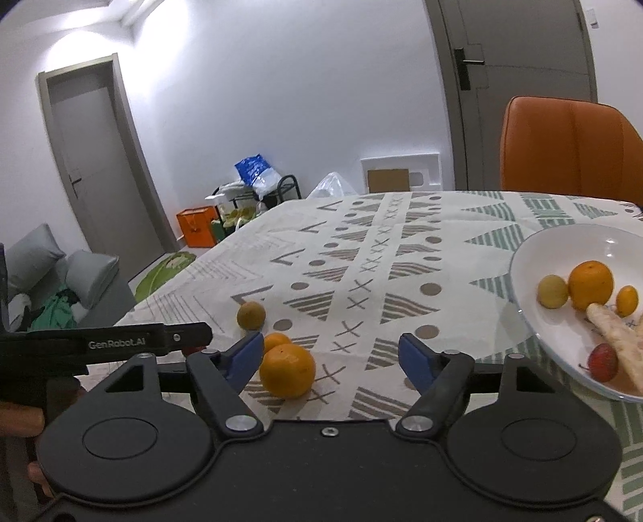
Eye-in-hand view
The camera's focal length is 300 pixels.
| closer to viewer the point at (x=175, y=173) vs the white plate at (x=526, y=261) | The white plate at (x=526, y=261). |
| closer to camera (the large orange at (x=287, y=371) vs the point at (x=330, y=90)) | The large orange at (x=287, y=371). |
| camera depth of the point at (x=469, y=54) | 4 ft. |
| farther of the point at (x=131, y=189) and the point at (x=437, y=92) | The point at (x=131, y=189). |
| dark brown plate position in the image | Can't see any dark brown plate. |
